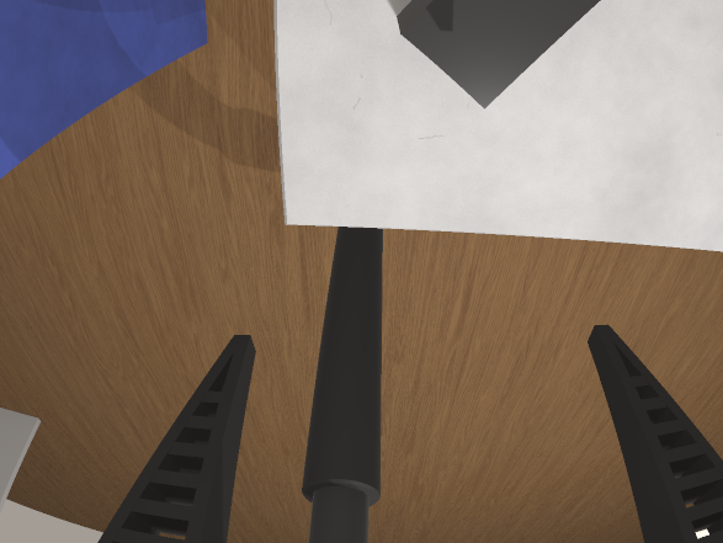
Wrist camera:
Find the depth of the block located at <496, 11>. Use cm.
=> 13.4 cm.
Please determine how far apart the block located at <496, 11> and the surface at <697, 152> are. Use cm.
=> 18.5 cm.
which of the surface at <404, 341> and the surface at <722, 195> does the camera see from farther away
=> The surface at <404, 341>.
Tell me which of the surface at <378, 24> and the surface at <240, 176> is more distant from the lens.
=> The surface at <240, 176>.
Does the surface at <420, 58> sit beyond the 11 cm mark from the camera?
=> Yes.
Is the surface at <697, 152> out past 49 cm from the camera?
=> No.
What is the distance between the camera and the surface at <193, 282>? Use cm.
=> 133.9 cm.
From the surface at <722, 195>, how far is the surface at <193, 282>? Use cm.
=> 134.7 cm.
